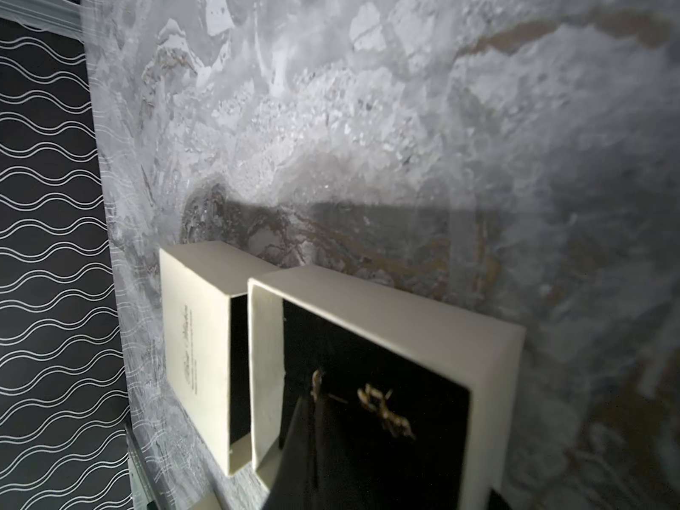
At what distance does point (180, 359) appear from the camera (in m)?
0.143

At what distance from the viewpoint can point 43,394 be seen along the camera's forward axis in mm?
468

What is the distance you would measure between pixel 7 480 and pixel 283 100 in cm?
75.1

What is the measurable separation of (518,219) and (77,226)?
675mm

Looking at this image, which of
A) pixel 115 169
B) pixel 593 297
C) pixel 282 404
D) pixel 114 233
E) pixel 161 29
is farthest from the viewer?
pixel 114 233

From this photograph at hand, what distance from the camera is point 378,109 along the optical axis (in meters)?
0.093

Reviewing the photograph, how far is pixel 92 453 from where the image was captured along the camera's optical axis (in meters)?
0.529

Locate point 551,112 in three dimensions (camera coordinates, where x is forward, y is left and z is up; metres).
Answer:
(0.066, -0.046, 0.029)

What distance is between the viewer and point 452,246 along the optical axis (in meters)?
0.083

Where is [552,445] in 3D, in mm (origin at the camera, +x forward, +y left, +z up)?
(73, -50, -42)

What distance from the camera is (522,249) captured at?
0.072 metres

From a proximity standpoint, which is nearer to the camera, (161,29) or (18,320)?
(161,29)

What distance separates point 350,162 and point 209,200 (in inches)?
4.65

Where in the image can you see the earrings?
[384,409]

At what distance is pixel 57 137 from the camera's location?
1.513ft

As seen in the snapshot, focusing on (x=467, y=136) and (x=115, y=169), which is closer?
(x=467, y=136)

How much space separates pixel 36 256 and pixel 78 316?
0.394 ft

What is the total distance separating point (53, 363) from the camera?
0.475 metres
